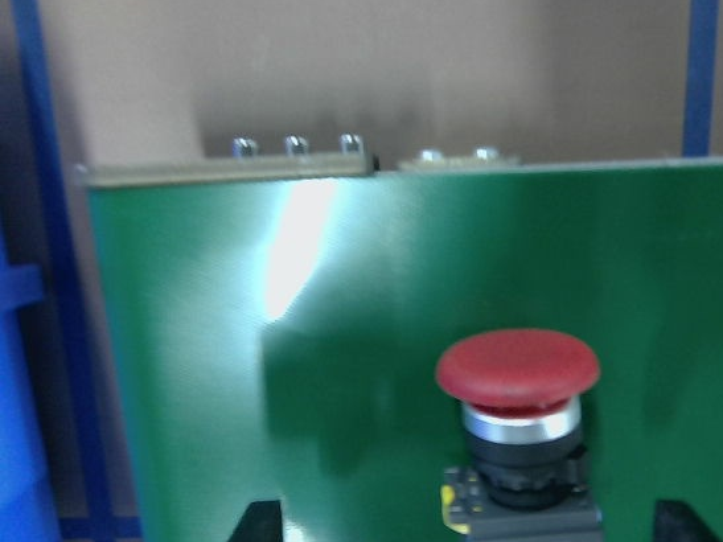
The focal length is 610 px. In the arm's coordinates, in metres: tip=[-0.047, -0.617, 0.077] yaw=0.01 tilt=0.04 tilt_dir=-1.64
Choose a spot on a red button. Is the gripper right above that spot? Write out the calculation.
Red button: at (516, 370)
Spot straight below the gripper: (472, 498)
Offset right in the picture ≈ 0.011 m
Offset up in the picture ≈ 0.037 m
Picture right, in the arm's axes = (cos(yaw), sin(yaw)) = (cos(0.01), sin(0.01)) = (1.000, 0.010)
Picture up, in the arm's axes = (-sin(yaw), cos(yaw)) = (-0.010, 1.000)
Move = offset right × picture right + offset up × picture up = 0.011 × (1.000, 0.010) + 0.037 × (-0.010, 1.000) = (0.011, 0.037) m
Target = tip + move = (-0.047, -0.617) + (0.011, 0.037) = (-0.036, -0.580) m
Length of the move = √(0.011² + 0.037²) = 0.039 m
Lined up (within 0.02 m)? 0.039 ≥ 0.02, so no
